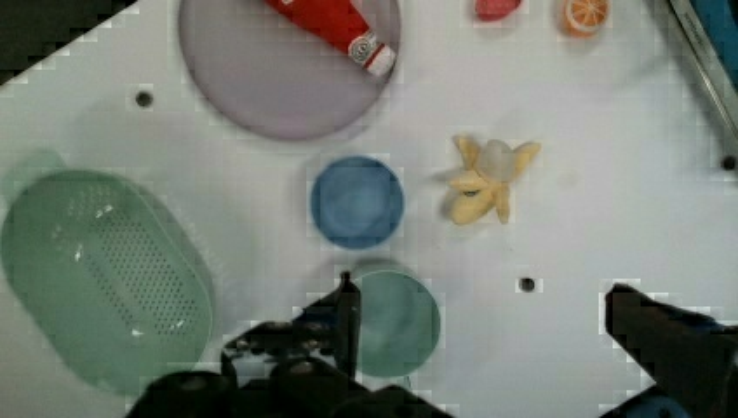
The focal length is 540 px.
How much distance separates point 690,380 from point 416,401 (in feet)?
0.27

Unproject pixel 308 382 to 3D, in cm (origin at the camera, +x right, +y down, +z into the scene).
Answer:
(-1.2, 3.3, 9.9)

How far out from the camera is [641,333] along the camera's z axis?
14.6 cm

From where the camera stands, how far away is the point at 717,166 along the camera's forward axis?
58.1cm

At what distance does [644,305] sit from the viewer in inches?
5.85

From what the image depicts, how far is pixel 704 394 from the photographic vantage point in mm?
122

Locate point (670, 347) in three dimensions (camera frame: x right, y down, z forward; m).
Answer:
(0.074, 0.036, 0.135)

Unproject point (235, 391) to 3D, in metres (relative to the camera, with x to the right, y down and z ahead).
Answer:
(-0.026, 0.035, 0.100)

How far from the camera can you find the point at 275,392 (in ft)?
0.33

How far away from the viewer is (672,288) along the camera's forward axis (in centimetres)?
57.9

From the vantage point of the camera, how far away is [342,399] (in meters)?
0.09

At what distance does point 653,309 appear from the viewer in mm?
145

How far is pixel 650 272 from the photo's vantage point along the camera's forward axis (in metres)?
0.58
